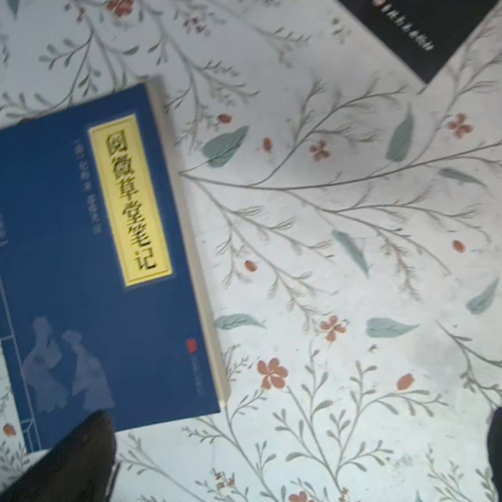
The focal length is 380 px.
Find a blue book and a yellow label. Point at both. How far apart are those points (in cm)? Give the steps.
Blue book: pixel (72, 183), depth ≈ 22.8 cm
Yellow label: pixel (136, 222), depth ≈ 22.4 cm
Gap in the image plane ≈ 4.6 cm
Depth gap = 22.8 - 22.4 = 0.4 cm
Total distance = √(gap in the image plane² + depth gap²) = √(4.6² + 0.4²) = 4.6 cm
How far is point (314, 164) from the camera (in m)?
0.23
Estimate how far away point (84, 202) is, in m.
0.23
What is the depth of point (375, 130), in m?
0.23
